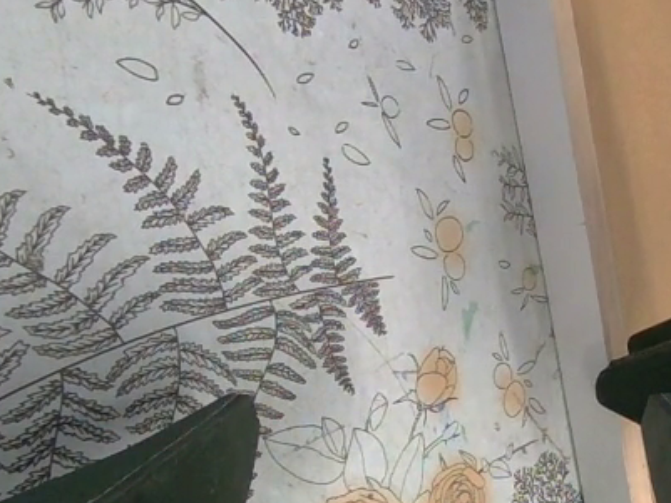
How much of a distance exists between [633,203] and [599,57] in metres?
0.058

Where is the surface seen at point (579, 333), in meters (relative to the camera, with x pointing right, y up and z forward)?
(0.086, -0.029, 0.242)

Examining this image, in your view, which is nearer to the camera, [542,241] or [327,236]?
[327,236]

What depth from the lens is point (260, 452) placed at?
0.556 ft

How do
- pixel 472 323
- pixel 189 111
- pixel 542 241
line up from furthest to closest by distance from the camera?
pixel 542 241 → pixel 472 323 → pixel 189 111

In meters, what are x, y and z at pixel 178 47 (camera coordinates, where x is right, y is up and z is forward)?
(-0.033, 0.044, 0.168)

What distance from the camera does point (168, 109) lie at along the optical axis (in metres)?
0.165

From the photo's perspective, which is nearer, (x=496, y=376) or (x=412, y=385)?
(x=412, y=385)

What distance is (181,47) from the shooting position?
16.9cm

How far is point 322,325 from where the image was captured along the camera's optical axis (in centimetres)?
18.4

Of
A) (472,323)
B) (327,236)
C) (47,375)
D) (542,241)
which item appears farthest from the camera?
(542,241)

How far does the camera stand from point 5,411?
0.138m

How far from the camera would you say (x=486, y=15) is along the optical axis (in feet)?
0.792

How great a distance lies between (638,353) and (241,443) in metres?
0.141

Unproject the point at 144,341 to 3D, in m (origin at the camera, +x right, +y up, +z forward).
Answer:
(-0.038, -0.019, 0.156)

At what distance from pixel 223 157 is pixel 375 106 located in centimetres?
5.2

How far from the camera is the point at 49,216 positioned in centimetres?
14.7

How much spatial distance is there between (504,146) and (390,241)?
0.214 feet

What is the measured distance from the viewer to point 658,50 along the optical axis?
300mm

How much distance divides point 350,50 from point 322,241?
54mm

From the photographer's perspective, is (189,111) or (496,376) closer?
(189,111)

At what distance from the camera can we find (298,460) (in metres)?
0.175
